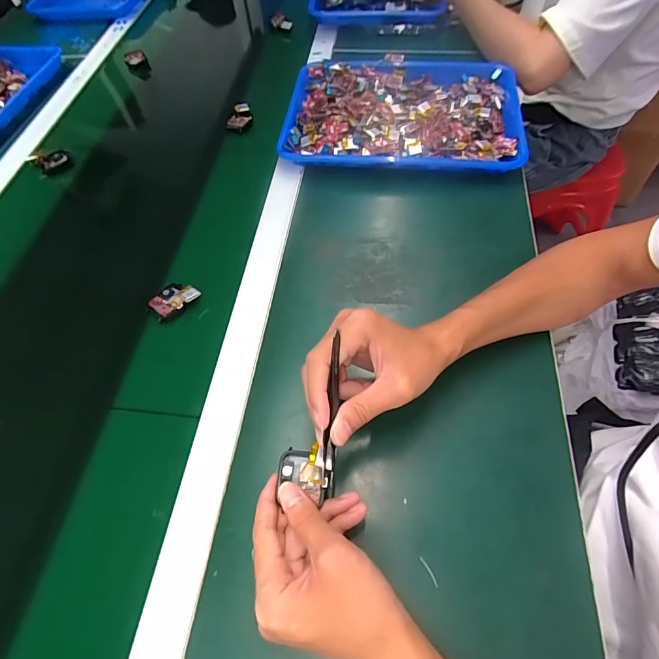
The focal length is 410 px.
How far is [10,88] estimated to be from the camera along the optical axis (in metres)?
0.713

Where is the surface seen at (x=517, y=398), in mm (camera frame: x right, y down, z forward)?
(176, 65, 384)

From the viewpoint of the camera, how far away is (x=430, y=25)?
740 millimetres

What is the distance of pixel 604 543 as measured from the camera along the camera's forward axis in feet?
1.281

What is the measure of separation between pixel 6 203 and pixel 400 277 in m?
0.562

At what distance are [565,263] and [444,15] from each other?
596mm

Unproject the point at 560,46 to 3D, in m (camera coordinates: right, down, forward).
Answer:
(0.346, -0.424, 0.614)

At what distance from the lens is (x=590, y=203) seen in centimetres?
101.5

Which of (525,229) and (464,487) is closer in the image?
(464,487)

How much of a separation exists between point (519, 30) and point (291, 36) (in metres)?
0.423

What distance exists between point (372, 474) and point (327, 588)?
12.2 centimetres

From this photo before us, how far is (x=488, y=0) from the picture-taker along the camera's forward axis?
74.6cm

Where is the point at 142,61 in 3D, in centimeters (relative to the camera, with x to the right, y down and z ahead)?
(-34.8, -49.9, 76.2)

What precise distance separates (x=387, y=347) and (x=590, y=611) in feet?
0.783

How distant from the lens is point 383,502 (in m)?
0.348

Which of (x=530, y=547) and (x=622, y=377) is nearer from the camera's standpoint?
(x=530, y=547)

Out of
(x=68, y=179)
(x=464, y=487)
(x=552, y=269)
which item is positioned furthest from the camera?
(x=68, y=179)

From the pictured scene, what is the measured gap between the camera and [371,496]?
35.2cm

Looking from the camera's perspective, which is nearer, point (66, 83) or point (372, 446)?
point (372, 446)

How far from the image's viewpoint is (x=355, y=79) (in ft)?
2.067

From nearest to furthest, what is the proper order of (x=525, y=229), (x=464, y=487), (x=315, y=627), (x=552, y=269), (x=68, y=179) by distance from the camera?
(x=315, y=627)
(x=464, y=487)
(x=552, y=269)
(x=525, y=229)
(x=68, y=179)

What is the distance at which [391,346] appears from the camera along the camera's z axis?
0.310 m

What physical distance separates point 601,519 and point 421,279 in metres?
0.297
